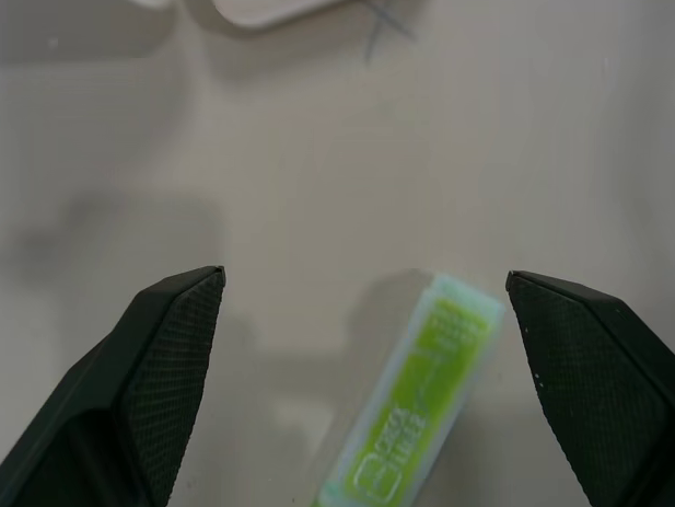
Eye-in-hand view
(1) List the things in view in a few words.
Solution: Two gripper fingers, a green-labelled item, part of a white object, a crossed mark, a pale surface
(2) How much farther away does pixel (201,104) sit than the point at pixel (409,426)?
Solution: Approx. 3.0 cm.
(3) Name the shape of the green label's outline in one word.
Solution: Rectangular
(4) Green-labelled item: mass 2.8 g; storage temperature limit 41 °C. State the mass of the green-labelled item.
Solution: 2.8 g
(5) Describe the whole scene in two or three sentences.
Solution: Two dark gripper fingers reach in from the left and right over a pale, smooth surface. Between them, toward the bottom, lies a long pale item with a bright green label and light printing. Part of a white object and a dark crossed mark show near the top edge, and soft shadows fall across the surface.
